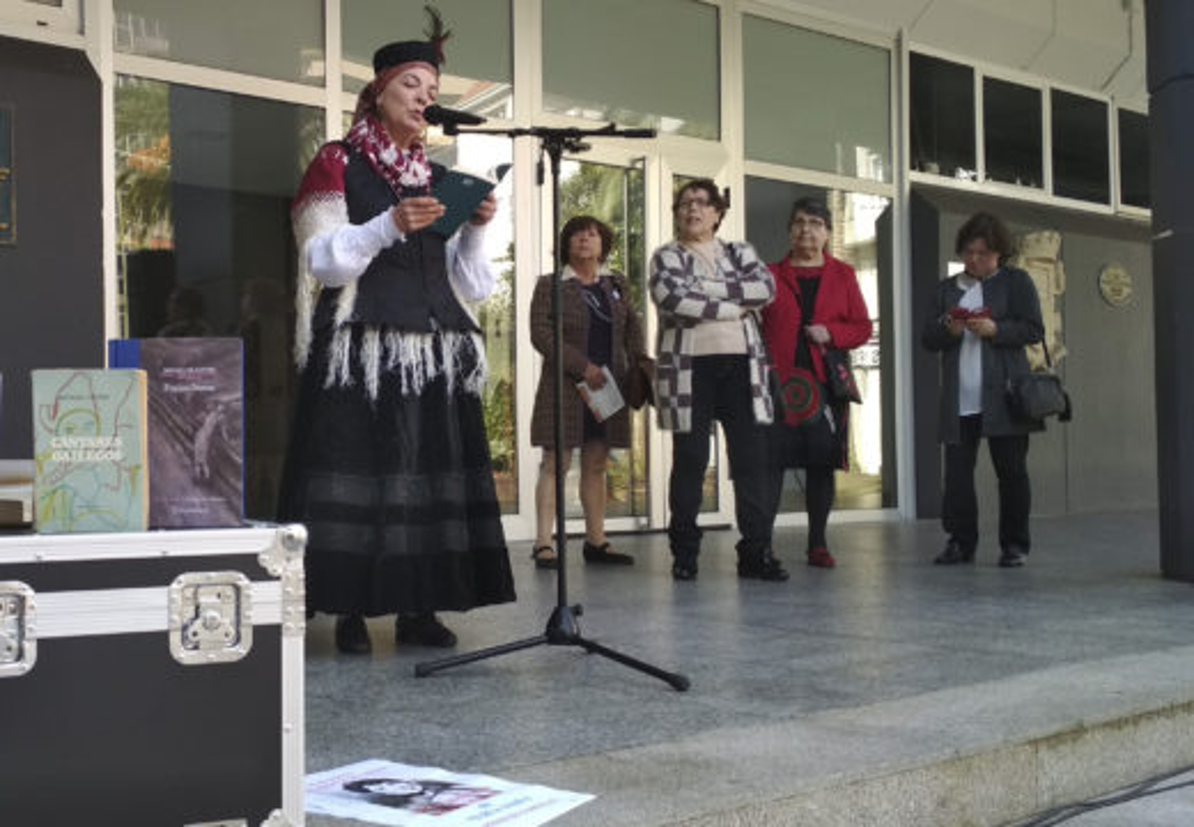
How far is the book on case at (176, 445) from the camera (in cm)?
211.9
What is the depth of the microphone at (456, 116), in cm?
322.5
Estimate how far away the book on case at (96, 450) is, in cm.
196.6
